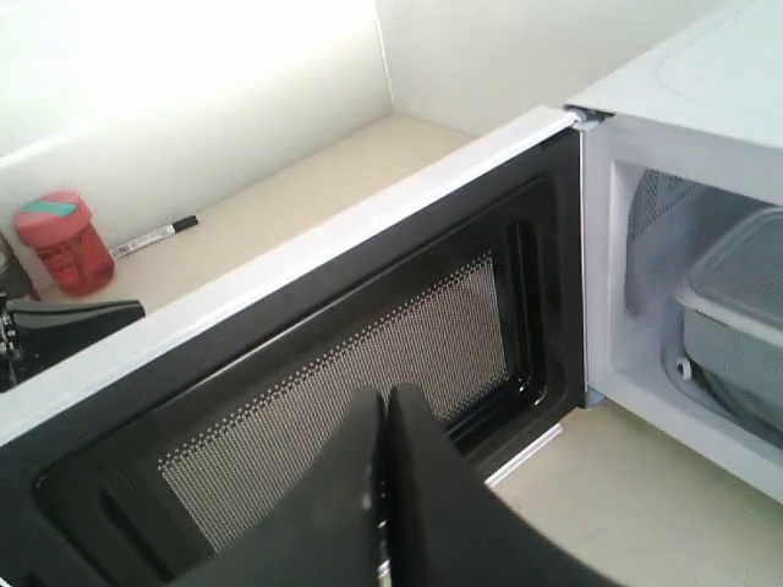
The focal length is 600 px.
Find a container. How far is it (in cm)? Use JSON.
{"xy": [734, 306], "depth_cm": 38.5}
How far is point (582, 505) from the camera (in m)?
0.436
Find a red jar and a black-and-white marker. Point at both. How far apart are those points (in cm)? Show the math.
Red jar: at (56, 239), depth ≈ 76.1 cm
Black-and-white marker: at (153, 236), depth ≈ 90.6 cm
Gap in the image plane ≈ 6.4 cm
Depth gap = 90.6 - 76.1 = 14.5 cm
Distance = √(gap in the image plane² + depth gap²) = √(6.4² + 14.5²) = 15.8 cm
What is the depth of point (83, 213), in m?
0.779
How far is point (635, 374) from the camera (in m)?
0.429
